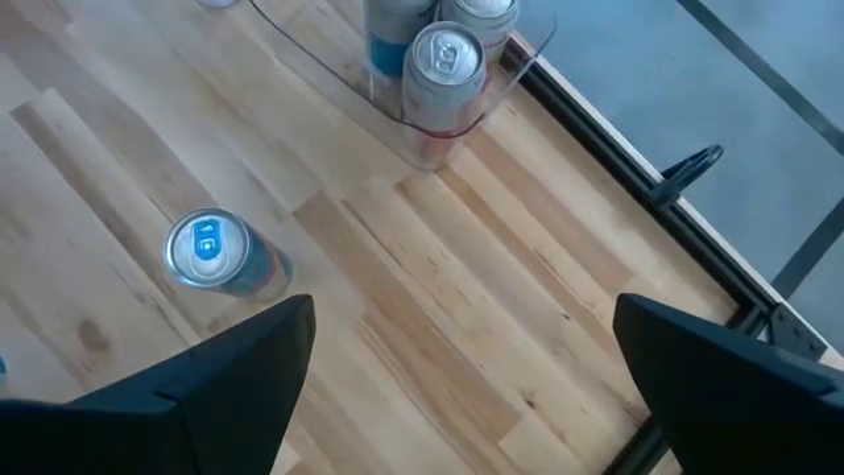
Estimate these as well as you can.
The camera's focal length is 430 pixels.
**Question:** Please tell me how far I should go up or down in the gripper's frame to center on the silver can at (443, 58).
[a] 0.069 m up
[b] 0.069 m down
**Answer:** [a]

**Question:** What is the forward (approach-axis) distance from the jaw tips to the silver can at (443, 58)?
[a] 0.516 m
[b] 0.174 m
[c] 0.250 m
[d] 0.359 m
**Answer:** [c]

